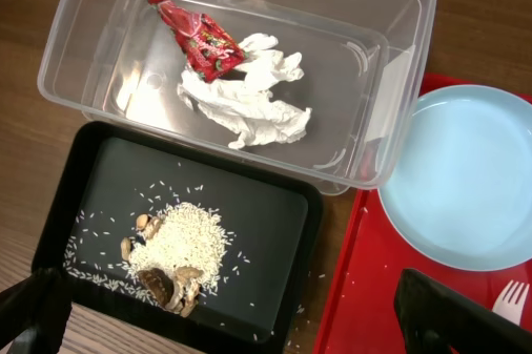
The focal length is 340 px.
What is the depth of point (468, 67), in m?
0.369
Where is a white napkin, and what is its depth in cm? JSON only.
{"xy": [268, 122], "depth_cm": 35.0}
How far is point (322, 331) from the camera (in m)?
0.347
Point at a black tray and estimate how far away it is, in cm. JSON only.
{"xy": [121, 161], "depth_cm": 39.2}
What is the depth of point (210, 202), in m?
0.378
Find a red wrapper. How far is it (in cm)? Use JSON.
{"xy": [215, 54], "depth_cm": 36.2}
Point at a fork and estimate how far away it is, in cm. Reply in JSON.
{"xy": [509, 305], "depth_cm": 33.3}
